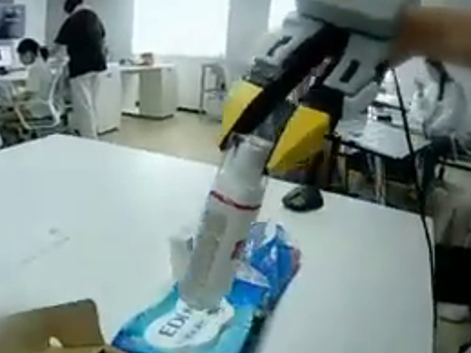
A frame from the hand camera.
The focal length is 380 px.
Query: Can you measure the bottle located at <240, 182> to the wipes pack located at <199, 344>, in centimeters?
Result: approx. 19.8 cm
Query: Ignore everything else; how wide is the bottle, in centimeters?
Result: approx. 2.8 cm
Query: how long is the bottle
In centimeters, please.
Result: approx. 11.1 cm
Query: Of the bottle and the wipes pack, which lies nearer to the camera?
Result: the bottle
